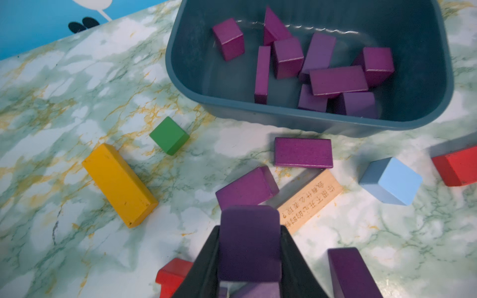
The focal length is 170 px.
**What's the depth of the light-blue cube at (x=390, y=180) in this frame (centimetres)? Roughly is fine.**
15 centimetres from the camera.

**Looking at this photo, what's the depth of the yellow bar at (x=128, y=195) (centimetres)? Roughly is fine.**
About 17 centimetres from the camera.

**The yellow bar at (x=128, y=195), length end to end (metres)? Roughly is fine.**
About 0.09 metres.

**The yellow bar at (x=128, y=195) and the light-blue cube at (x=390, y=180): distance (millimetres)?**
Best guess: 251 millimetres.

